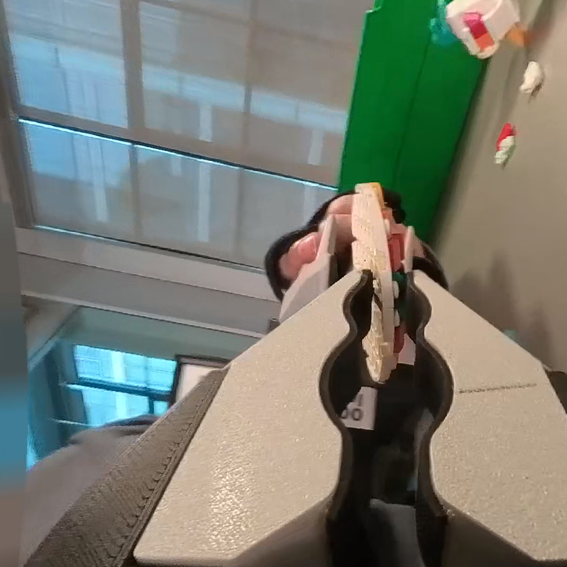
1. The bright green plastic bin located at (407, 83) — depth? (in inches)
16.6 inches
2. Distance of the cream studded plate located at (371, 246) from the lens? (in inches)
5.6 inches
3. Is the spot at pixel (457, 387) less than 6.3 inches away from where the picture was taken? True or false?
true
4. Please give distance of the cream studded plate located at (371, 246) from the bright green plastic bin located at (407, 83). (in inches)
13.0 inches
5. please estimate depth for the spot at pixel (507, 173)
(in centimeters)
28.2 centimeters
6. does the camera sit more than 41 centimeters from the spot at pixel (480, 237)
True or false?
false
